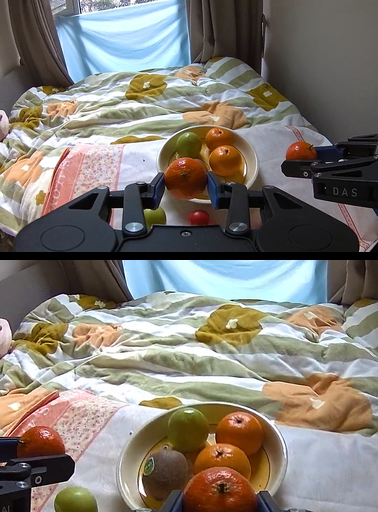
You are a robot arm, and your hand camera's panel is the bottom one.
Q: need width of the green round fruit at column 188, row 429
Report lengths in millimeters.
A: My estimate is 51 millimeters.
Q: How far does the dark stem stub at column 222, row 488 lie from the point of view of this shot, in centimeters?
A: The depth is 12.4 centimeters.
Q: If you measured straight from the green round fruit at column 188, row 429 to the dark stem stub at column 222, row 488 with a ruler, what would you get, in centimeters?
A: It comes to 24.7 centimeters.
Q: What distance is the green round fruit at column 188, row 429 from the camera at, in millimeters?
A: The camera is 367 millimeters from the green round fruit at column 188, row 429.
